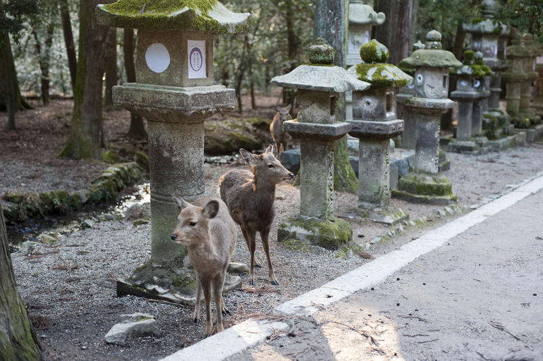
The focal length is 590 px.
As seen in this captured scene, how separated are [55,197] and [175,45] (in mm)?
5985

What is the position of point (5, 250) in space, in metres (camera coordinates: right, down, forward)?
(-1.99, 0.53, 4.39)

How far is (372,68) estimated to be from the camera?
28.8 feet

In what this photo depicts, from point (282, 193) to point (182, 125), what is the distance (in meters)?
5.09

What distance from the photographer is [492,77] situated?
18.2m

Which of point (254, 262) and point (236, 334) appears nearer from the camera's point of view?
point (236, 334)

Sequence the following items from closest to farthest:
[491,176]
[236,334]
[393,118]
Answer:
[236,334] → [393,118] → [491,176]

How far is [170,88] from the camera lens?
214 inches

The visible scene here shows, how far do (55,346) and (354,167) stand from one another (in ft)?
24.9

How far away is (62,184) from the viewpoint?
37.5 feet

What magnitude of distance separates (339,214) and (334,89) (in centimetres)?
259

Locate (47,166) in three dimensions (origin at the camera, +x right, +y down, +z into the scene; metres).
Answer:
(-4.82, -0.30, 12.59)

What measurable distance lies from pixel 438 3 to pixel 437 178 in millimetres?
8136

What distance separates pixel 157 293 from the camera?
5645mm

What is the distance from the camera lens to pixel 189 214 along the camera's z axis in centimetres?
480

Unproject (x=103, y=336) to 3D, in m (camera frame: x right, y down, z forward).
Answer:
(-1.43, 1.33, 4.98)

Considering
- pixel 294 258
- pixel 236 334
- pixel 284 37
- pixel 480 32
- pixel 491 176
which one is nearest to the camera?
pixel 236 334

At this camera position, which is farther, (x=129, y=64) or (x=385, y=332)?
(x=129, y=64)

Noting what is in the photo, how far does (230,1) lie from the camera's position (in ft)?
61.1

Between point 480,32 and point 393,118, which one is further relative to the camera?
point 480,32

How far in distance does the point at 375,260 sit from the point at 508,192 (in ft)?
18.6

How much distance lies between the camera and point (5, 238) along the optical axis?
441 centimetres

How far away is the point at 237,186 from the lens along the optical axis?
22.6ft
